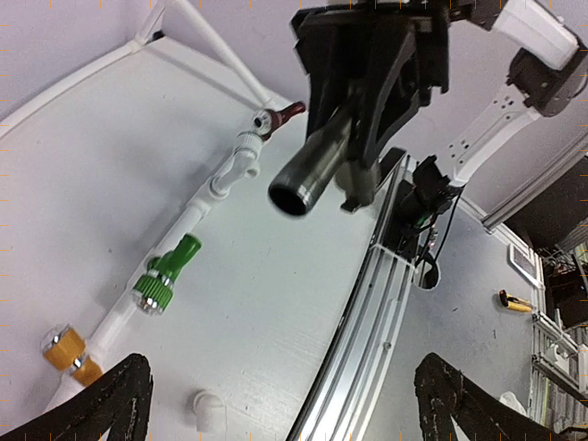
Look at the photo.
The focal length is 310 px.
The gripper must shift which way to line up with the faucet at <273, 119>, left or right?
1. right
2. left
2. left
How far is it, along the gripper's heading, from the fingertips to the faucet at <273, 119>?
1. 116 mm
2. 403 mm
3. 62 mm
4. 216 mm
2. 403 mm
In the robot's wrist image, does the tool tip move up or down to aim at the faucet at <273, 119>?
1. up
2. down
1. up
